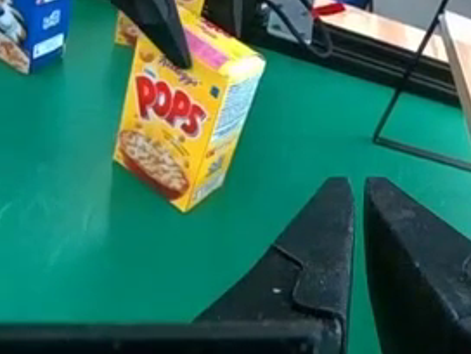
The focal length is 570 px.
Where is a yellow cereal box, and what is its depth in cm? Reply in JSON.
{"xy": [186, 106], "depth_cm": 36.7}
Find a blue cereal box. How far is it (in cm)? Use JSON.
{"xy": [12, 25], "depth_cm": 44.3}
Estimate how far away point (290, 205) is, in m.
0.445
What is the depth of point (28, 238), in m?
0.349
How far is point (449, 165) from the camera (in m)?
0.563
